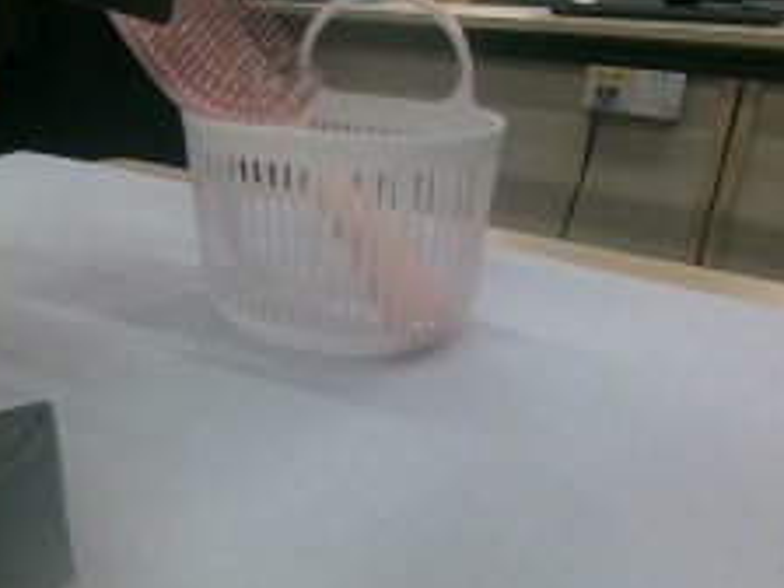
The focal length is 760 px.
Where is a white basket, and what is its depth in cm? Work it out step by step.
Location: (341, 236)
Endpoints: (197, 198), (498, 154)
Apparent size = √((498 − 197)² + (198 − 154)²) = 304 px
Actual size ≈ 12.6 cm
Distance from the camera = focal length × actual size / apparent size = 760 × 12.6 / 304 = 31.5 cm
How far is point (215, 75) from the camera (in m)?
0.33
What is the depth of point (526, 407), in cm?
29.4
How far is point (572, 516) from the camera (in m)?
0.24
